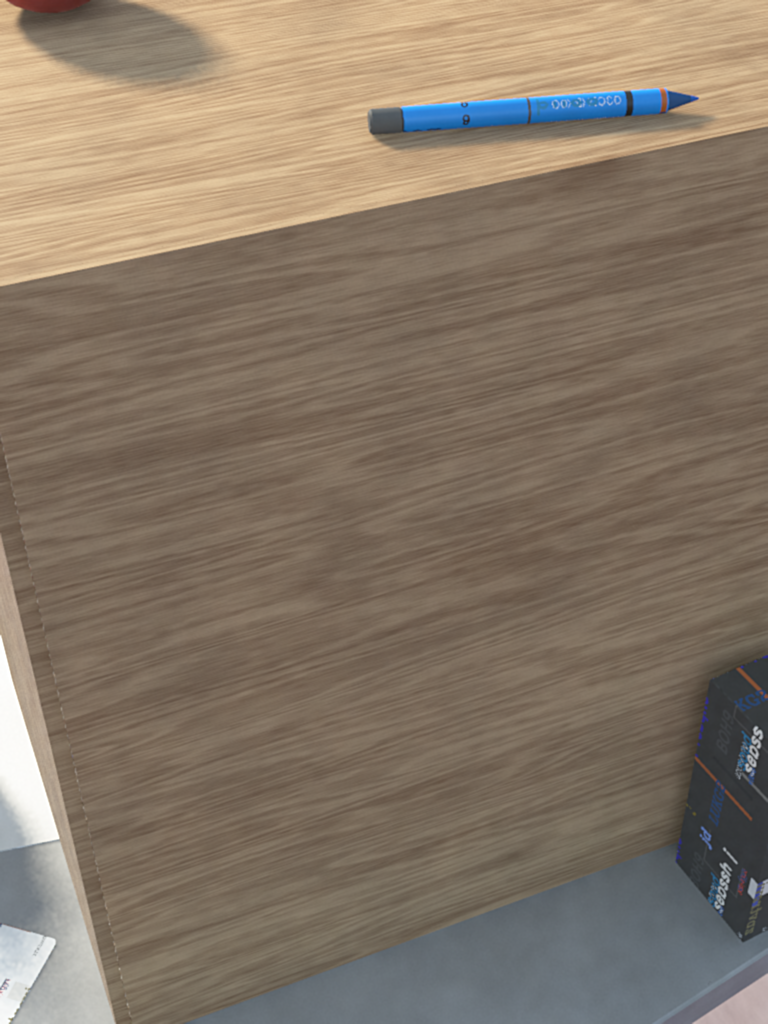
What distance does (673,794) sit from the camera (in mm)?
874

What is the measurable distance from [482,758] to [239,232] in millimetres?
354

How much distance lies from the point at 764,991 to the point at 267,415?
1.245 metres

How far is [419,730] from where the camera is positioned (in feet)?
2.438

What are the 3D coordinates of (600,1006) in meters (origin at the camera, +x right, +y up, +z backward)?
(0.122, -0.279, -0.824)

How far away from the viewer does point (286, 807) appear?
738mm

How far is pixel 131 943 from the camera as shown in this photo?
0.756m

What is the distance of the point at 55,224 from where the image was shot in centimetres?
53.9

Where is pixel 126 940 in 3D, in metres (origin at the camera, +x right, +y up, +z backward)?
(-0.133, -0.221, -0.752)

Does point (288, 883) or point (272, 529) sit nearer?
point (272, 529)

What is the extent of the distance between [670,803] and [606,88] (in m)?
0.444

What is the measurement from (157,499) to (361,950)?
1.218 ft

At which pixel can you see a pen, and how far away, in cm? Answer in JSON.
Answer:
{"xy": [524, 110], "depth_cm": 59.3}

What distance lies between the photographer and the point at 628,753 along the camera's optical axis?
0.829m

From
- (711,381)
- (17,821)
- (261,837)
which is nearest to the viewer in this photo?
(711,381)

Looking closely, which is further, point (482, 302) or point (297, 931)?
point (297, 931)

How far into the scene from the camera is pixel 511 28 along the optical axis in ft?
2.226

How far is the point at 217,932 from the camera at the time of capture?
0.779 meters
